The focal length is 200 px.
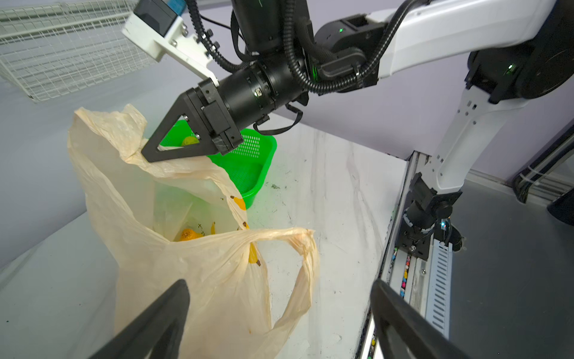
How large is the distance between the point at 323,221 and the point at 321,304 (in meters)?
0.19

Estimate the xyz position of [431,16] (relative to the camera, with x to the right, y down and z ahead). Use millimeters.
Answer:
(154, -154, 208)

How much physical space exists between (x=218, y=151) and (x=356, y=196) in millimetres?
478

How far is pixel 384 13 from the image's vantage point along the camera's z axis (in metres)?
0.23

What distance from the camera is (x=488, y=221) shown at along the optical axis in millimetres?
550

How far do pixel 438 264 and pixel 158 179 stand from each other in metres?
0.59

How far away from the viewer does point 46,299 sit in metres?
0.40

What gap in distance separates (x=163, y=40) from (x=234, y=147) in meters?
0.11

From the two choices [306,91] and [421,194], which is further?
[421,194]

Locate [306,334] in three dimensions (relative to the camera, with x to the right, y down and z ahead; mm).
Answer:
(46, 271, 374)

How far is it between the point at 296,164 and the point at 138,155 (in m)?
0.51

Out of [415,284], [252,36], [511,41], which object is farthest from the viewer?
[415,284]

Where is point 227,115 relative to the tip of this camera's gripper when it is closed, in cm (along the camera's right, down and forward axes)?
(-5.4, -10.8, 10.9)

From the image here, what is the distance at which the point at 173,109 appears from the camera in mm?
208

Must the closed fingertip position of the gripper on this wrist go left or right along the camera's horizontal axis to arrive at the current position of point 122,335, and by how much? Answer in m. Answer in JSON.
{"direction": "left", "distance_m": 0.049}

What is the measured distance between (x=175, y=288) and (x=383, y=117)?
31.75 inches

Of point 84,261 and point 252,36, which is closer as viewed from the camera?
point 252,36

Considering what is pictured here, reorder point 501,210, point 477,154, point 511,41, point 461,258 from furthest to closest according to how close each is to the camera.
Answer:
point 501,210
point 461,258
point 477,154
point 511,41

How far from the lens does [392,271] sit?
0.46 metres

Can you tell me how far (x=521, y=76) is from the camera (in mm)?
260

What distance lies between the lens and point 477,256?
0.48 metres

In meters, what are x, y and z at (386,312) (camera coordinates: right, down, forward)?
(0.042, 0.051, 0.082)

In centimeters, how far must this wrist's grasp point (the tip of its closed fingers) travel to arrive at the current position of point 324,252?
41.6

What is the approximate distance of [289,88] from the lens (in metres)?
0.23

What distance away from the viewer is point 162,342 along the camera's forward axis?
0.08m

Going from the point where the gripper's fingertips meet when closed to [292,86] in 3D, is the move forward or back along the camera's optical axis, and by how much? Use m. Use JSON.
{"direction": "forward", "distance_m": 0.137}

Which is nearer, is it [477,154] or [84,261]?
[477,154]
